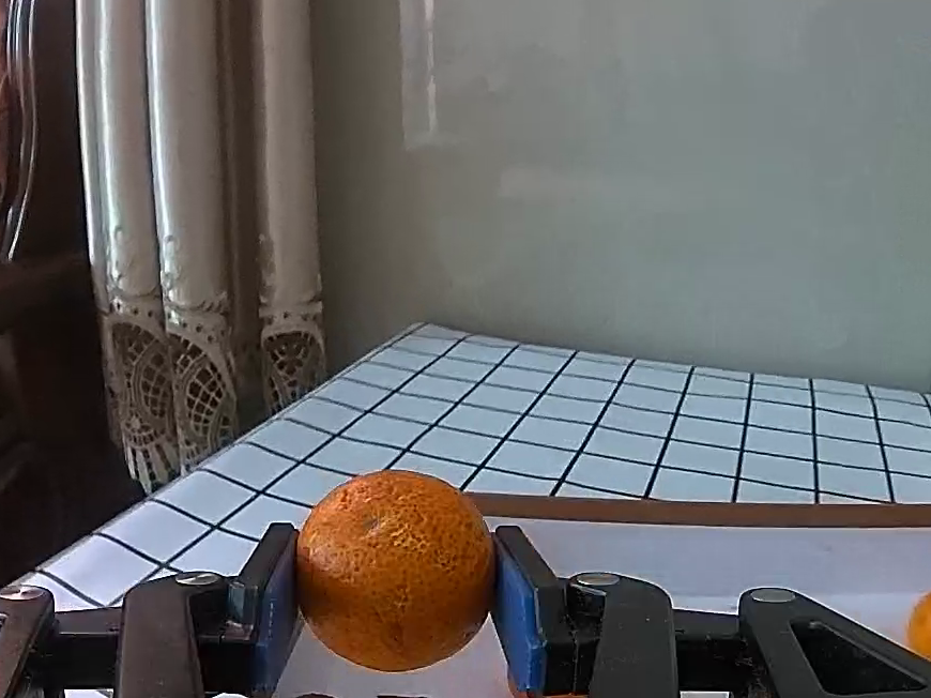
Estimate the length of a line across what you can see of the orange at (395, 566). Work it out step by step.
Actual size ≈ 3.6 cm
Endpoints: (395, 471), (395, 670)
Size in pixels = 670 - 471 = 199 px
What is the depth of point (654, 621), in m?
0.091
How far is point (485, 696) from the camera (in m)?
0.271
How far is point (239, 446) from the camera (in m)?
0.478
